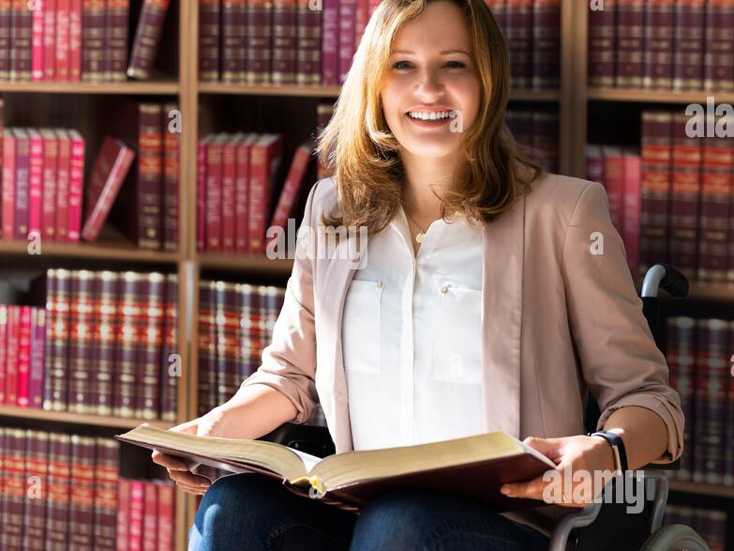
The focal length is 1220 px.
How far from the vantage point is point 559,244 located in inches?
68.2

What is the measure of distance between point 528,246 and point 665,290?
0.90 feet

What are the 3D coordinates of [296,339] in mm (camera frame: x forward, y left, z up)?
(1881, 109, -99)

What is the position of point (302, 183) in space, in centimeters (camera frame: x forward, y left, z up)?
(235, 13, 18)

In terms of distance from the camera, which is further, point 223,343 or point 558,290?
point 223,343

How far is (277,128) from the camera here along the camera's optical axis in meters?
2.54

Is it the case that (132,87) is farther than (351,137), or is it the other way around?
(132,87)

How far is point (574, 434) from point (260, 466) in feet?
1.69

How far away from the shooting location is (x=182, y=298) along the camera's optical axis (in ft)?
7.75

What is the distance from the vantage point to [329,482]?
143cm

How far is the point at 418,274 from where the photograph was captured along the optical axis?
1.80 m

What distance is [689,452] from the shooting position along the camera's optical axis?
7.17 feet

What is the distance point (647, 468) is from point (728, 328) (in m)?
0.54

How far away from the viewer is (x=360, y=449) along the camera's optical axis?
5.93 feet

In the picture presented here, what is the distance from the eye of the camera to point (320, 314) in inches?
72.6

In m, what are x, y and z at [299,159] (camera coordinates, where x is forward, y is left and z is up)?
(2.32, 0.13, 0.22)

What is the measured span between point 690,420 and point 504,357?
60 centimetres

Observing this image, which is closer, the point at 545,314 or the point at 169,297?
the point at 545,314

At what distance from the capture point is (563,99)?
2.19 m

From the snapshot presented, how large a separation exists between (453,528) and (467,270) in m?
0.44

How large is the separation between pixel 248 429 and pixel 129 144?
38.2 inches
